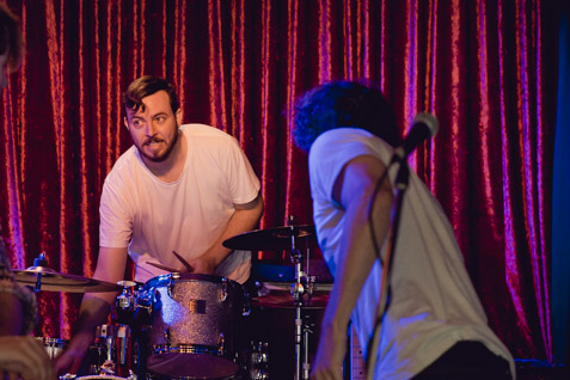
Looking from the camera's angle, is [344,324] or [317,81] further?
[317,81]

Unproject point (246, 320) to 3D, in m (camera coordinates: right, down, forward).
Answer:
(-0.17, 0.57, 4.67)

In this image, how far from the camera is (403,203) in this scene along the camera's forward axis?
228 centimetres

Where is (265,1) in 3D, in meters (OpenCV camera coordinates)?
(-0.11, -1.11, 6.35)

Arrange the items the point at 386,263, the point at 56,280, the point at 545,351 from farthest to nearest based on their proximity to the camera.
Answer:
the point at 545,351 > the point at 56,280 > the point at 386,263

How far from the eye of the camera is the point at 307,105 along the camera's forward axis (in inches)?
109

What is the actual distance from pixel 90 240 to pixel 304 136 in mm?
3748

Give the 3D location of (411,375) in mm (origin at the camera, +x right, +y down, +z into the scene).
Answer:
(281, 413, 2401)

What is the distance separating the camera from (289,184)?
6.34m

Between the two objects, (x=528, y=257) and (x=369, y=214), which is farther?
(x=528, y=257)

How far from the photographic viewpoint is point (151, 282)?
4.53 meters

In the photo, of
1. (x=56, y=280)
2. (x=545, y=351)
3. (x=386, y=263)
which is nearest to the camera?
(x=386, y=263)

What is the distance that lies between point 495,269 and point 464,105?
3.22ft

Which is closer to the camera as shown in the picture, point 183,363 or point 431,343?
point 431,343

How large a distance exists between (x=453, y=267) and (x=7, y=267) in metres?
1.02

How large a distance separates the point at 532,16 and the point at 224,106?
1.91 m

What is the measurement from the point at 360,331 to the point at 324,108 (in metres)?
0.56

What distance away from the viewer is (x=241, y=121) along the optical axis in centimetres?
635

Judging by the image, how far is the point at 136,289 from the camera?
15.0 ft

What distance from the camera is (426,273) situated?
2.47 metres

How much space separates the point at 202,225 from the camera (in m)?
5.20

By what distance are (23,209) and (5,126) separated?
50 cm

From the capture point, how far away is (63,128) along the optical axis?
6.35 meters
